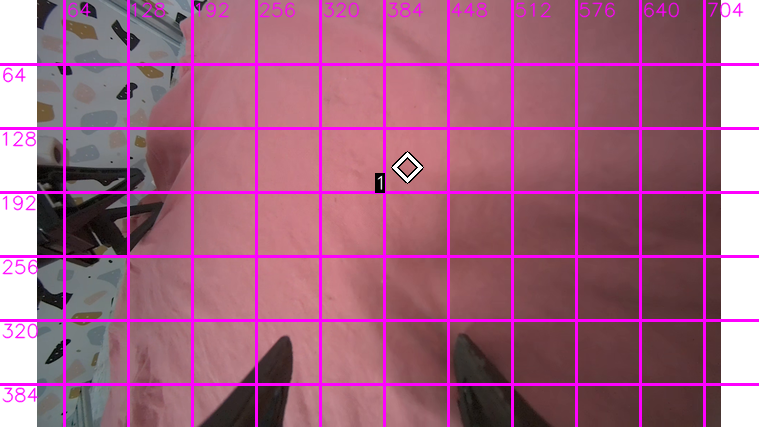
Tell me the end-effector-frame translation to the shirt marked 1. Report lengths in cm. 1.9 to the right, 5.0 up and 6.0 forward
